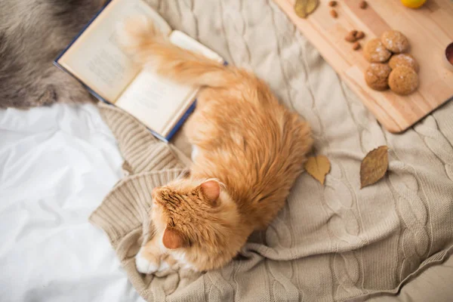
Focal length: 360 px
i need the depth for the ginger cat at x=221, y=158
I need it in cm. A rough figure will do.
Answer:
65 centimeters
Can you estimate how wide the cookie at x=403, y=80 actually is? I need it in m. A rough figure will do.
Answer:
0.05 meters
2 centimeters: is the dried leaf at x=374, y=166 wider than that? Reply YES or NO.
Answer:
YES
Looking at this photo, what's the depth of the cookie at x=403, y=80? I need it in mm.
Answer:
666 millimeters
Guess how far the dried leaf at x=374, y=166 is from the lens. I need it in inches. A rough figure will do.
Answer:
26 inches
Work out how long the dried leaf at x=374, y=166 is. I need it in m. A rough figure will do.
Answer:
0.09 meters
